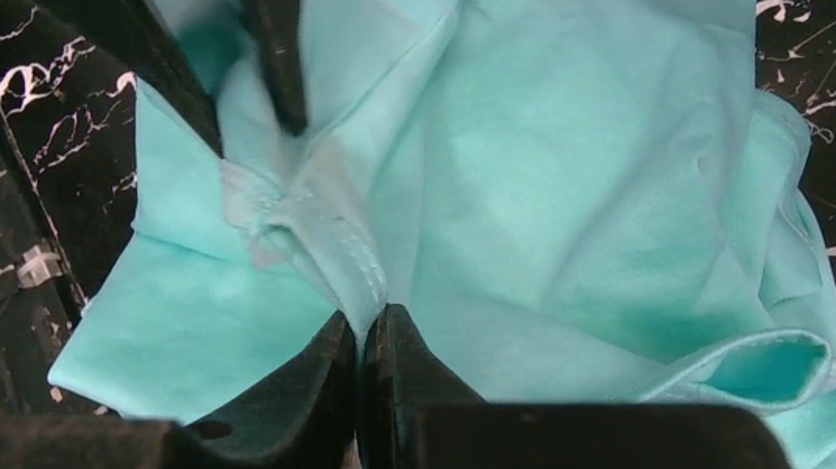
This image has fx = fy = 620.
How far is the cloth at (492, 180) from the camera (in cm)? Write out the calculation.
Real size ≈ 27.0 cm
Opposite edges: (137, 121), (819, 236)
Apparent size = sqrt((819 - 137)^2 + (236 - 121)^2) = 692 px
Distance = focal length * real size / apparent size = 620 * 27.0 / 692 = 24.2 cm
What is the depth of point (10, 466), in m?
0.03
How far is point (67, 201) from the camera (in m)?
0.32
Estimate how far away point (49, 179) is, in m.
0.33
